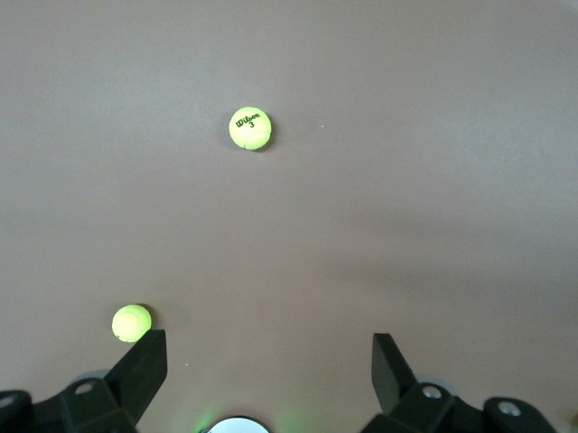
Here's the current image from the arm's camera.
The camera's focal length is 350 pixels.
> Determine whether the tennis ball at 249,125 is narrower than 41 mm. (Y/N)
N
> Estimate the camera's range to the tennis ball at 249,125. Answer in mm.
557
